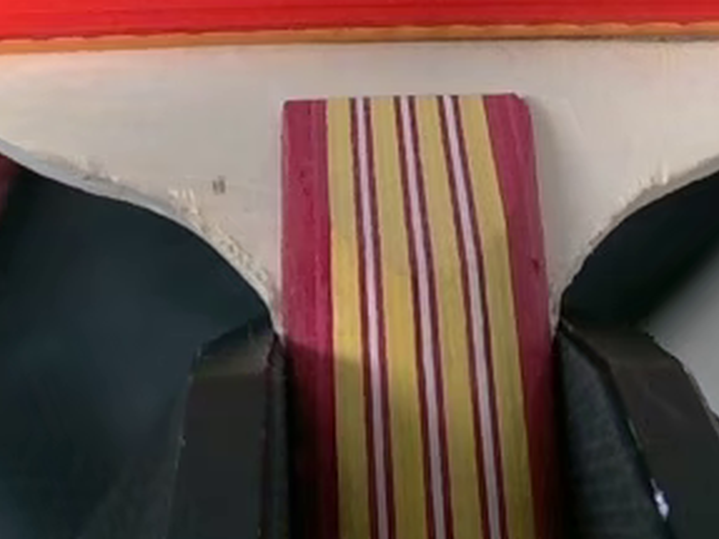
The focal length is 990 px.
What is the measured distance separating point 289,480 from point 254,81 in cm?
4.5

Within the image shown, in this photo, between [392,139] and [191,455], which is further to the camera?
[392,139]

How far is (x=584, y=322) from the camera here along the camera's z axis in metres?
0.090

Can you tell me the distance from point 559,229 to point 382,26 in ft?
0.095

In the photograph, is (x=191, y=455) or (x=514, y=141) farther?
(x=514, y=141)

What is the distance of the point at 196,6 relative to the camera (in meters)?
0.106

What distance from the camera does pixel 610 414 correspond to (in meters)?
0.072

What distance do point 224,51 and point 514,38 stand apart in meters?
0.031

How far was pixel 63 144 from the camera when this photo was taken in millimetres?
103

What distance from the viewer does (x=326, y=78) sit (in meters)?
0.104

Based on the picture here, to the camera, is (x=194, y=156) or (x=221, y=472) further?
(x=194, y=156)

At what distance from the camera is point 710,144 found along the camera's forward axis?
0.104 m

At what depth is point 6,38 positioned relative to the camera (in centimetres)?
10.6

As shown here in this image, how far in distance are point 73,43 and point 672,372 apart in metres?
0.071

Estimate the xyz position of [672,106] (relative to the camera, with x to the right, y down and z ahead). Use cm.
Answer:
(3.3, -1.7, 10.5)

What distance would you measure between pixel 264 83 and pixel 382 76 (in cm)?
1.2

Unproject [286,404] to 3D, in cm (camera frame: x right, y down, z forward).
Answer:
(-0.6, 1.1, 8.2)

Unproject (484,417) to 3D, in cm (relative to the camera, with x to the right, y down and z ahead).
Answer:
(1.0, 1.2, 8.1)

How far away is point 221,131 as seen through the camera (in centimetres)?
10.2

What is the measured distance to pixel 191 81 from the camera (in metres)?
0.105
